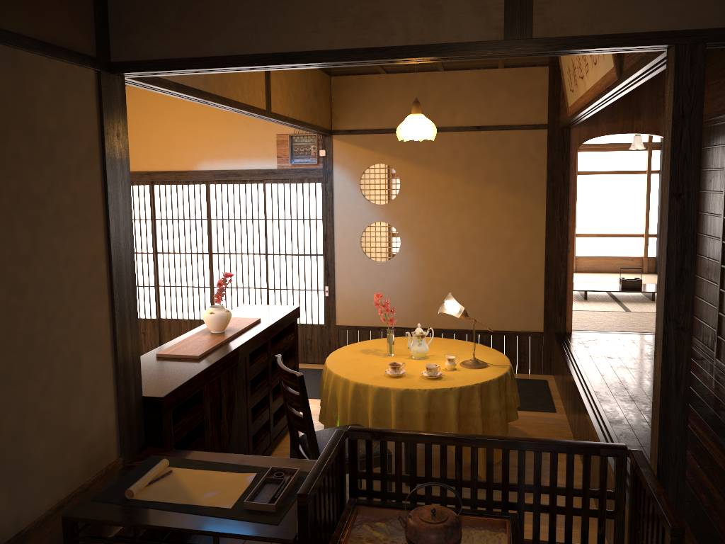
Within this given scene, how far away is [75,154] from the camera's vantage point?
2496mm

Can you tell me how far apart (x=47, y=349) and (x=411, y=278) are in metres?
4.48

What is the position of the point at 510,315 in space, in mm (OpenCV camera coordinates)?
(1491, 623, 6340)

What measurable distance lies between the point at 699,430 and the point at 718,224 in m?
2.16

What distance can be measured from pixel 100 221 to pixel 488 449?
1.87 metres

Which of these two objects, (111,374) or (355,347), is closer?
(111,374)

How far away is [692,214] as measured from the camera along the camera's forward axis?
7.56 ft

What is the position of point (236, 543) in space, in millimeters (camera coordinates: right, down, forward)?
(-539, 1236, 2678)

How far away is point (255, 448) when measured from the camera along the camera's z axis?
4.20 meters

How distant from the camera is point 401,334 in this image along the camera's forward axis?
6.58m

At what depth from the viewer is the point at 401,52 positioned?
2444 millimetres

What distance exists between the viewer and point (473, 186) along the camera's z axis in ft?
20.6

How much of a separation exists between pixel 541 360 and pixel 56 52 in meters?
5.27

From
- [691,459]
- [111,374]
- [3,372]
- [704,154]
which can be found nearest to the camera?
[3,372]

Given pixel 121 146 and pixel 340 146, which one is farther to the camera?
pixel 340 146

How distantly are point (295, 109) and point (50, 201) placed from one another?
124 inches

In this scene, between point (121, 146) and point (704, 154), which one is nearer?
point (121, 146)

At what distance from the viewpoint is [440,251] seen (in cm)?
641

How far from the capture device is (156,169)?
692 centimetres

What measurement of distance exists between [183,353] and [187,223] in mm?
5855

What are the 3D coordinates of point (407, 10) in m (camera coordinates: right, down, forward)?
(0.17, -0.94, 2.43)

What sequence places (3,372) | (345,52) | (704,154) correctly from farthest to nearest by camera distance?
(704,154), (345,52), (3,372)

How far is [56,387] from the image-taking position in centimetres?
240
